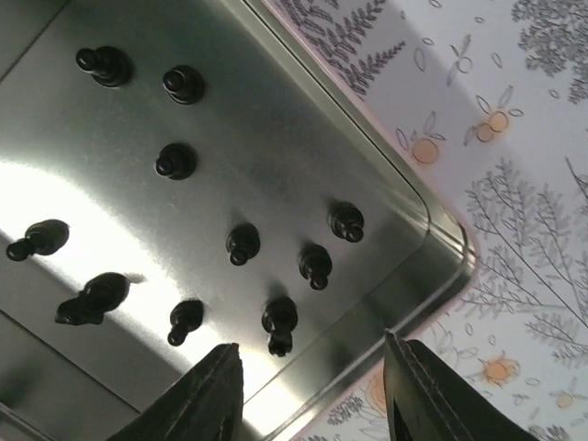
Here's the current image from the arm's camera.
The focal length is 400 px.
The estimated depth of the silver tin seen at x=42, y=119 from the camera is 6.8 in.
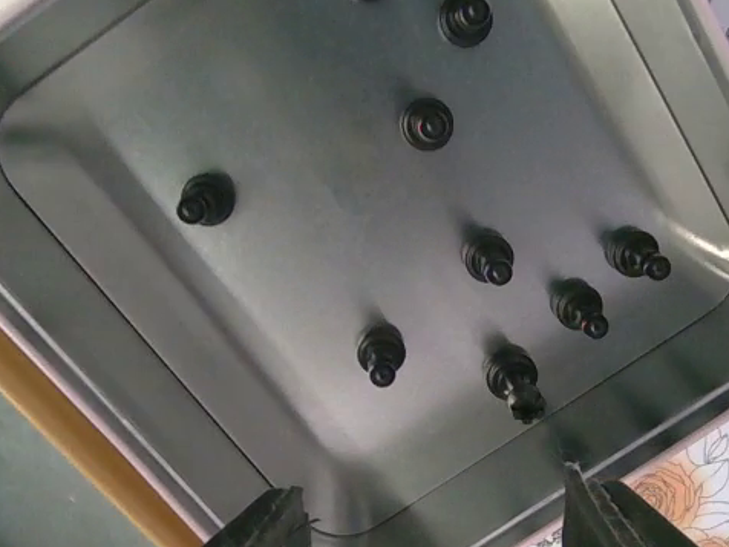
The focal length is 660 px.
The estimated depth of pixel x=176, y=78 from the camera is 7.9 in.
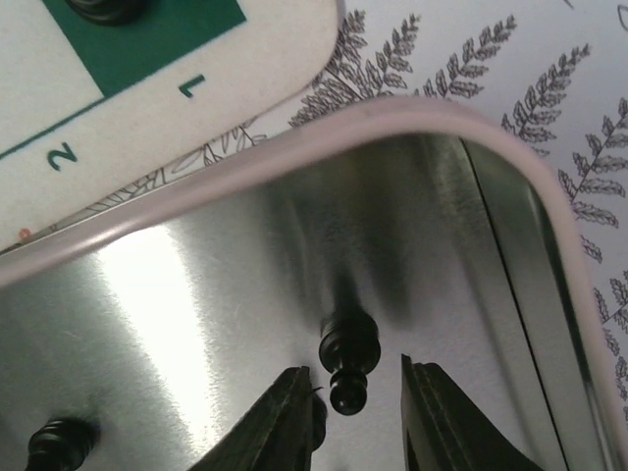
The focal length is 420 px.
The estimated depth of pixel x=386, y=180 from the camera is 3.9 in.
